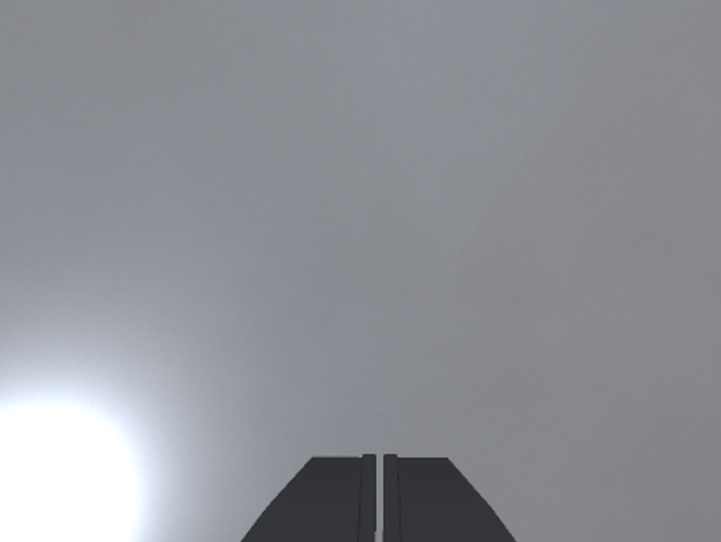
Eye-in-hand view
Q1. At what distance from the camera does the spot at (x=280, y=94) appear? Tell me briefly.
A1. Roughly 4.5 inches.

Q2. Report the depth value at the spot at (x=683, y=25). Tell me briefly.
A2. Roughly 4.3 inches.

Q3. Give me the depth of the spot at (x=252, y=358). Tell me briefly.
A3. 4.9 inches or so.

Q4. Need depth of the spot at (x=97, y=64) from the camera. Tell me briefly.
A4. Somewhere near 4.6 inches.

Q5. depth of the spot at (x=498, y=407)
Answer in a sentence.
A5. I'd estimate 4.9 inches.

